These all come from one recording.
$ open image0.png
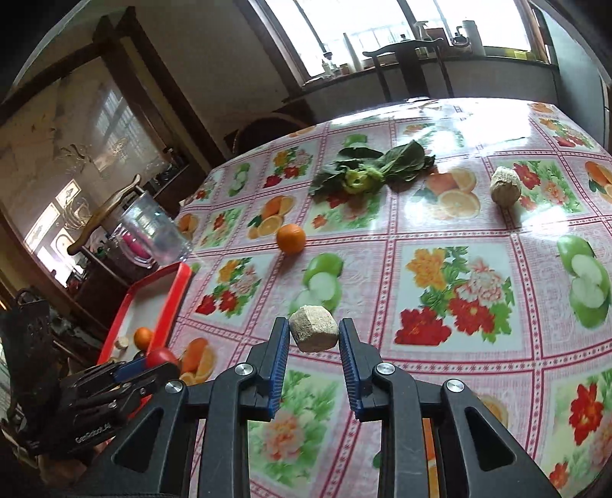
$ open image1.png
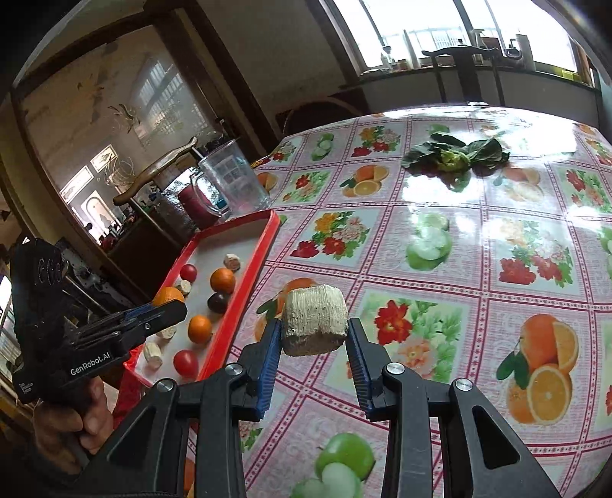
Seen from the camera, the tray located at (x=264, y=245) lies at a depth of 31.8 centimetres.
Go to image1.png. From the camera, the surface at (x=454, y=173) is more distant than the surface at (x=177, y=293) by 10.1 centimetres.
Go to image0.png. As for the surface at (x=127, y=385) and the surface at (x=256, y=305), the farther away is the surface at (x=256, y=305).
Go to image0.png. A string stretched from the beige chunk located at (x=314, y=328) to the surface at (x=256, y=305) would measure 14.2 centimetres.
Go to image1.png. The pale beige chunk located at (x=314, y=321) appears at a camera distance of 10.4 centimetres.
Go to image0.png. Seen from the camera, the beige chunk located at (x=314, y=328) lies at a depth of 11.1 centimetres.
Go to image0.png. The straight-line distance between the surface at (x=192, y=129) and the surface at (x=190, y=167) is 37.3 centimetres.
